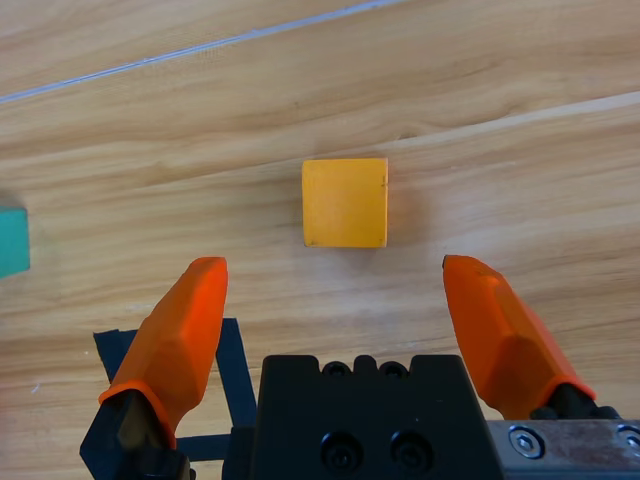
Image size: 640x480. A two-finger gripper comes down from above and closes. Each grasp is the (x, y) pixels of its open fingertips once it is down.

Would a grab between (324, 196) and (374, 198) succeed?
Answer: No

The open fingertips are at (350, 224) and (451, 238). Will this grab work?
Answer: No

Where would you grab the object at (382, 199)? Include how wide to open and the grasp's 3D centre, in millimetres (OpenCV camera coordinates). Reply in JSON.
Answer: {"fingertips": [[293, 198], [407, 196]], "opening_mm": 60, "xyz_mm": [15, -27, 205]}

